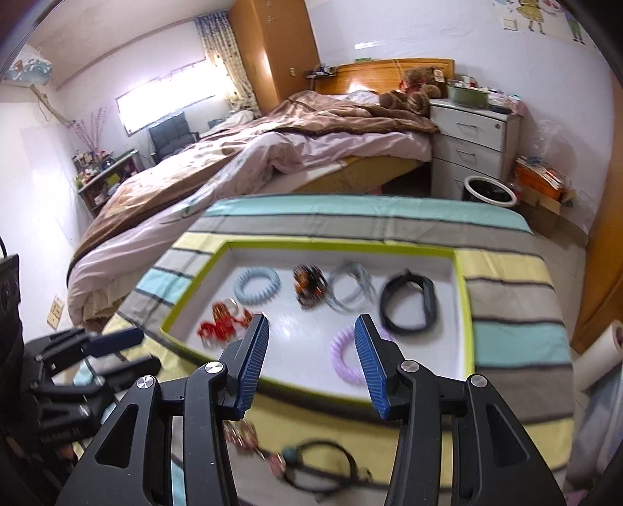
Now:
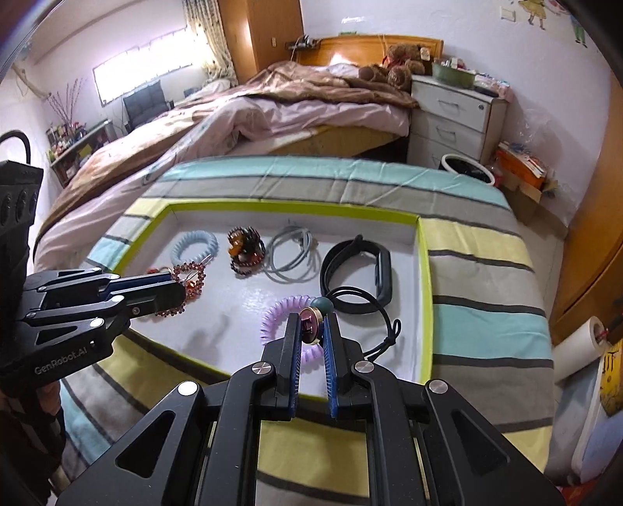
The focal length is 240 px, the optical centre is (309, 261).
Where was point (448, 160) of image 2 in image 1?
[471, 182]
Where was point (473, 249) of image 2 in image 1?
[501, 274]
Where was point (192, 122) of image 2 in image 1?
[222, 154]
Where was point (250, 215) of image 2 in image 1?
[307, 253]
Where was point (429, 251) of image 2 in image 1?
[466, 280]
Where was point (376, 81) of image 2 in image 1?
[396, 108]
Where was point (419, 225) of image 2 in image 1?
[455, 257]
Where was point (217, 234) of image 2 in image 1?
[278, 271]
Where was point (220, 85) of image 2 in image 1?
[244, 116]
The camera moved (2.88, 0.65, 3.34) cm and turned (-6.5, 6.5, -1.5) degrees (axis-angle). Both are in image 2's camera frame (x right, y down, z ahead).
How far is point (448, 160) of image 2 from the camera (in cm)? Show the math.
Match in image 1: (471, 182)
Lens distortion: too large to triangulate
Depth by eye ≈ 81.4 cm
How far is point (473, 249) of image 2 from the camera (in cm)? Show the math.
Match in image 1: (501, 274)
Lens distortion: too large to triangulate
Depth by eye ≈ 19.5 cm
